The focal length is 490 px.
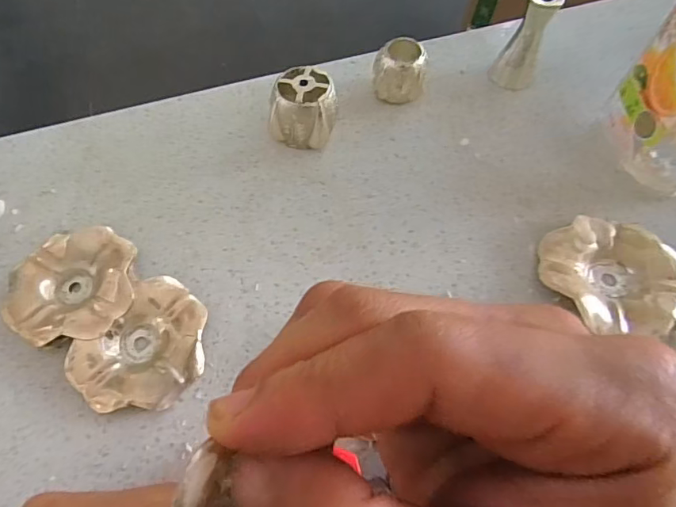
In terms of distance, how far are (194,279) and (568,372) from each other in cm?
19.5

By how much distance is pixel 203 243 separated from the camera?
0.868ft

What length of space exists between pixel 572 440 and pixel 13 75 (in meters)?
1.93

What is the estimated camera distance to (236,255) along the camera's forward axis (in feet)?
0.86

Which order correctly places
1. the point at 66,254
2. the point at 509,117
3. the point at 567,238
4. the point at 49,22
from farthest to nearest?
the point at 49,22 > the point at 509,117 > the point at 567,238 > the point at 66,254

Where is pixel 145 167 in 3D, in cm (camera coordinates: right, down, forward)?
(-12.1, -5.4, 29.1)

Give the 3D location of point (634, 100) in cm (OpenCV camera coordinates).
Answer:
(15.3, -8.2, 28.9)

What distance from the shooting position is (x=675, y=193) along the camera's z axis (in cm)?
30.5

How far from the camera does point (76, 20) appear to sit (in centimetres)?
168.1

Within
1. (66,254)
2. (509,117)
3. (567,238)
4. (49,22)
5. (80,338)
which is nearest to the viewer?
(80,338)

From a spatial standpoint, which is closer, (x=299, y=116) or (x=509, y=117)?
(x=299, y=116)

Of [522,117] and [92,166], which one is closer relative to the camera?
[92,166]

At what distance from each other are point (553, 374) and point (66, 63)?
1.88m

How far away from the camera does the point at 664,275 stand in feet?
0.89

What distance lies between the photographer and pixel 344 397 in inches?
3.61

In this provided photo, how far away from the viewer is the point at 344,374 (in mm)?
92

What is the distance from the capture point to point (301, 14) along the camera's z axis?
163.7cm

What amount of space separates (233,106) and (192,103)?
0.03m

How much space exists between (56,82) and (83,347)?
1.64m

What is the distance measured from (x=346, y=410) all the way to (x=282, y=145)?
23.5 centimetres

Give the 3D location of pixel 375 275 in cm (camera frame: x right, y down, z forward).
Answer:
(1.7, 1.1, 26.5)

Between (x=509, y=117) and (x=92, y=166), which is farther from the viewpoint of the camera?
(x=509, y=117)

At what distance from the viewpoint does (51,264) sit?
244 millimetres
